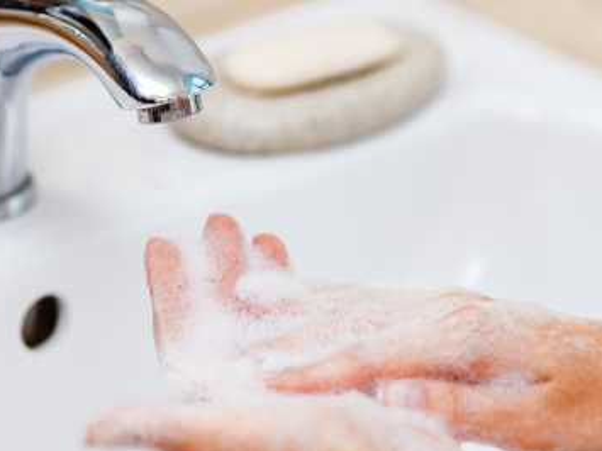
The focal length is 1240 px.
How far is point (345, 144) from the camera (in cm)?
58.6
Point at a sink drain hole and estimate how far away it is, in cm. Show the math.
Position in the image: (41, 321)
Endpoints: (27, 346), (53, 297)
Size in the image = √((53 − 27)² + (346 − 297)²) = 55 px
True size ≈ 2.3 cm
Depth = focal length × true size / size in the image = 1240 × 2.3 / 55 = 51.9 cm
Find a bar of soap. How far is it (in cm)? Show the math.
Position in the image: (311, 56)
Endpoints: (224, 73), (401, 39)
Size in the image = √((401 − 224)² + (73 − 39)²) = 180 px
True size ≈ 8.5 cm
Depth = focal length × true size / size in the image = 1240 × 8.5 / 180 = 58.6 cm
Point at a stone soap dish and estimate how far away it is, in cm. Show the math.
Position in the image: (314, 87)
Endpoints: (175, 124), (440, 56)
Size in the image = √((440 − 175)² + (124 − 56)²) = 274 px
True size ≈ 12.8 cm
Depth = focal length × true size / size in the image = 1240 × 12.8 / 274 = 57.9 cm
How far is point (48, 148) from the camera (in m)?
0.572
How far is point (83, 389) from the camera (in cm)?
52.9
